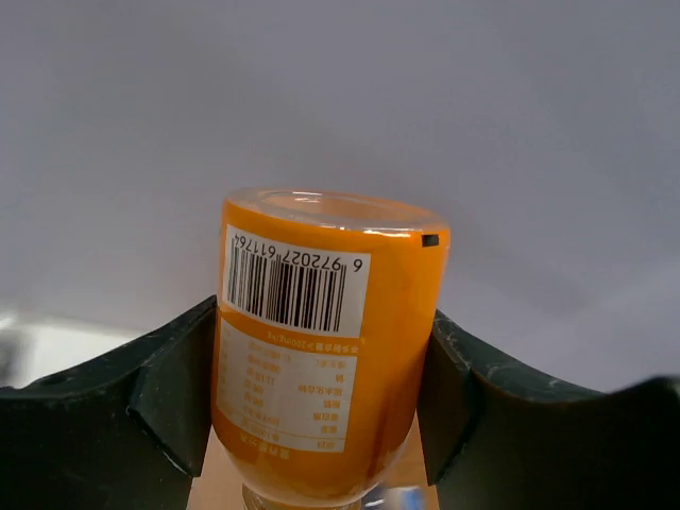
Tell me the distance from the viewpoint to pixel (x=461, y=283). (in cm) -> 60.8 cm.
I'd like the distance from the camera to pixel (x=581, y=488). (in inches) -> 1.8 in.
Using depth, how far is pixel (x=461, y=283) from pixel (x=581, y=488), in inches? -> 23.1 in.
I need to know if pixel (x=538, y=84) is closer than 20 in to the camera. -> Yes.
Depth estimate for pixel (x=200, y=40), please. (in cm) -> 26.1 cm.
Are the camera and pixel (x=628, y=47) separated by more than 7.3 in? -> Yes.
